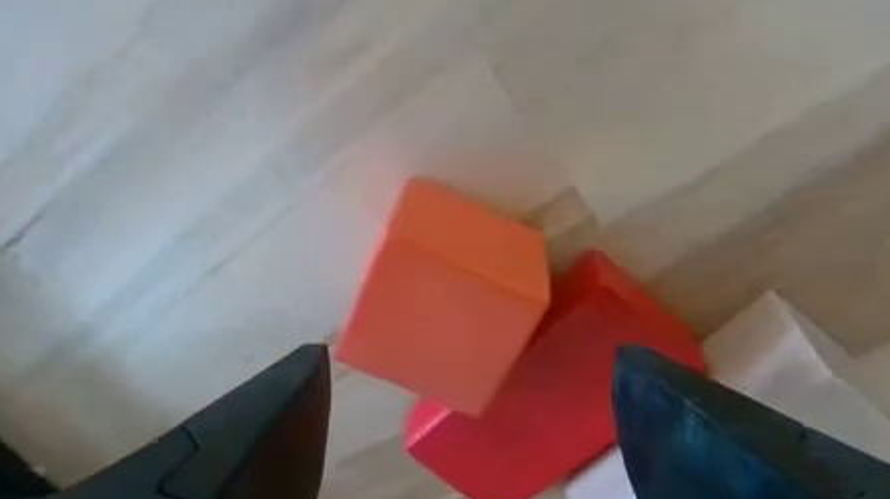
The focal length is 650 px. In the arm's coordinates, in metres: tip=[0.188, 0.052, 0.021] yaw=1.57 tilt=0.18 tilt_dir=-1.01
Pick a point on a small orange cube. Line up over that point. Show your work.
Small orange cube: at (446, 295)
Spot straight below the gripper: (483, 345)
Error right in the image ≈ -0.007 m
Error up in the image ≈ 0.009 m
Image right, in the arm's axes = (cos(yaw), sin(yaw)) = (cos(1.57), sin(1.57)) = (0.001, 1.000)
Image up, in the arm's axes = (-sin(yaw), cos(yaw)) = (-1.000, 0.001)
Move = error right × image right + error up × image up = -0.007 × (0.001, 1.000) + 0.009 × (-1.000, 0.001) = (-0.009, -0.007) m
New position = tip + move = (0.188, 0.052) + (-0.009, -0.007) = (0.179, 0.045) m
Distance to move = √((-0.009)² + (-0.007)²) = 0.011 m
Already lined up (within 0.02 m)? 0.011 < 0.02, so yes
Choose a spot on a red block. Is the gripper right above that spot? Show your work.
Red block: at (554, 407)
Spot straight below the gripper: (483, 345)
Error right in the image ≈ 0.015 m
Error up in the image ≈ -0.022 m
Image right, in the arm's axes = (cos(yaw), sin(yaw)) = (cos(1.57), sin(1.57)) = (0.001, 1.000)
Image up, in the arm's axes = (-sin(yaw), cos(yaw)) = (-1.000, 0.001)
Move = error right × image right + error up × image up = 0.015 × (0.001, 1.000) + (-0.022) × (-1.000, 0.001) = (0.022, 0.015) m
New position = tip + move = (0.188, 0.052) + (0.022, 0.015) = (0.210, 0.067) m
Distance to move = √(0.022² + 0.015²) = 0.027 m
Lined up (within 0.02 m)? 0.027 ≥ 0.02, so no
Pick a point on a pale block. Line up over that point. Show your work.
Pale block: at (796, 377)
Spot straight below the gripper: (483, 345)
Error right in the image ≈ 0.056 m
Error up in the image ≈ -0.003 m
Image right, in the arm's axes = (cos(yaw), sin(yaw)) = (cos(1.57), sin(1.57)) = (0.001, 1.000)
Image up, in the arm's axes = (-sin(yaw), cos(yaw)) = (-1.000, 0.001)
Move = error right × image right + error up × image up = 0.056 × (0.001, 1.000) + (-0.003) × (-1.000, 0.001) = (0.003, 0.056) m
New position = tip + move = (0.188, 0.052) + (0.003, 0.056) = (0.191, 0.108) m
Distance to move = √(0.003² + 0.056²) = 0.056 m
Already lined up (within 0.02 m)? 0.056 ≥ 0.02, so no
